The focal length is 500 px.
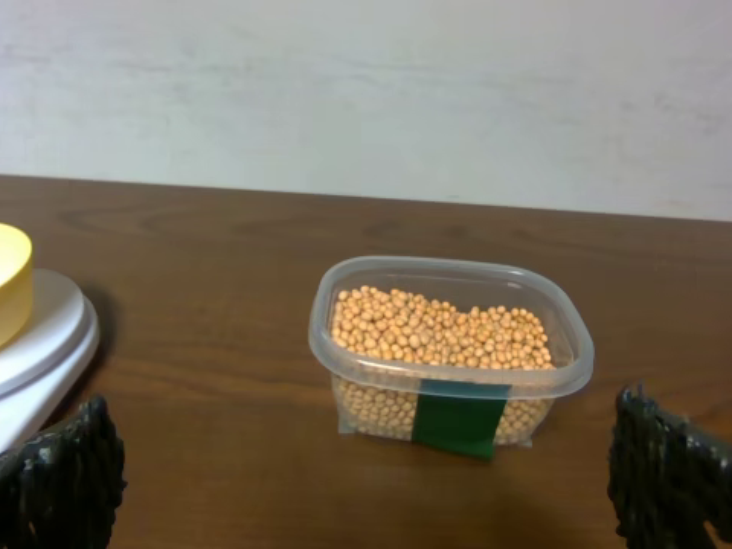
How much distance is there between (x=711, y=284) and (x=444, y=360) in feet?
1.124

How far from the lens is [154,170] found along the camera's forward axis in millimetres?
608

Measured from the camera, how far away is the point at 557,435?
309 millimetres

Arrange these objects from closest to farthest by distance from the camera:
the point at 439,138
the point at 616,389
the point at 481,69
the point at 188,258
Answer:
the point at 616,389 < the point at 188,258 < the point at 481,69 < the point at 439,138

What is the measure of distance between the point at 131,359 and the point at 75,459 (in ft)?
0.988

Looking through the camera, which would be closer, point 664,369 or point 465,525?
point 465,525

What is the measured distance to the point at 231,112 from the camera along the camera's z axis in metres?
0.570

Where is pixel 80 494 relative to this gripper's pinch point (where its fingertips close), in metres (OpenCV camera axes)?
(-0.045, 0.002, -0.015)

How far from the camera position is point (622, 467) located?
95 mm

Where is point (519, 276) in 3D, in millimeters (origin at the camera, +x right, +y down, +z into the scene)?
(104, 2, 338)

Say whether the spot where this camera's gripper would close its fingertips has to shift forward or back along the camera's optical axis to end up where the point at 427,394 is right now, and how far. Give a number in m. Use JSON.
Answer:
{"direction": "forward", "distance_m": 0.162}

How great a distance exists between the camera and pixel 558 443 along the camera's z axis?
303mm

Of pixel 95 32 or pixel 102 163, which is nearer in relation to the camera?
pixel 95 32

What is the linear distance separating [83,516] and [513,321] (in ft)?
0.887

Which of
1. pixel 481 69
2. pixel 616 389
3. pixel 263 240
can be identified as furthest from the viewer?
pixel 481 69

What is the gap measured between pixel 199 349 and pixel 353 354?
15.7 centimetres

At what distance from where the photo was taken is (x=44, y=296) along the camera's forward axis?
1.114ft

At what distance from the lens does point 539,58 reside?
1.755 ft

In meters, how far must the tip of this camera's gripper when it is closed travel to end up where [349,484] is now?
0.197

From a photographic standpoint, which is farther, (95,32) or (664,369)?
(95,32)

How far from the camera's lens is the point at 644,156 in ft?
1.934

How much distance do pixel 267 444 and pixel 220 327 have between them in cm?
12.3

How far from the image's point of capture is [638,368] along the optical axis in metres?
0.360

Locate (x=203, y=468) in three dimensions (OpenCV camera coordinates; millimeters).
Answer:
(-92, 111, 279)

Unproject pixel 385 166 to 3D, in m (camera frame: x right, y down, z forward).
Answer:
(0.023, -0.131, 0.602)

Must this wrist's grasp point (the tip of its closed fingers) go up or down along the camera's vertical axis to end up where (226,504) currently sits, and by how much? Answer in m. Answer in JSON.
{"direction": "down", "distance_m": 0.088}

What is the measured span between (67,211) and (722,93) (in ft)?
2.447
